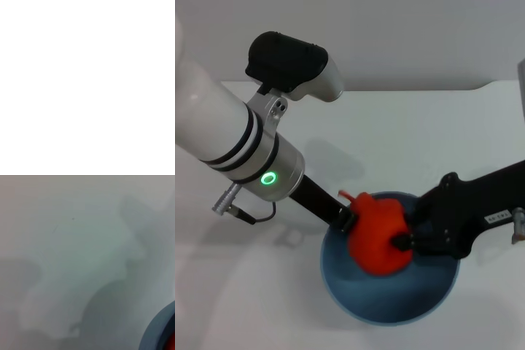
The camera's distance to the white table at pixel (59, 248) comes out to 26.7 cm.
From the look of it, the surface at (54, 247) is 26.5 cm from the camera.
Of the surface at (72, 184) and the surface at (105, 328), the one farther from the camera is the surface at (72, 184).
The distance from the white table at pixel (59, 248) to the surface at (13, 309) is 8.8 cm.
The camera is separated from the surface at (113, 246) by 28.9 cm.
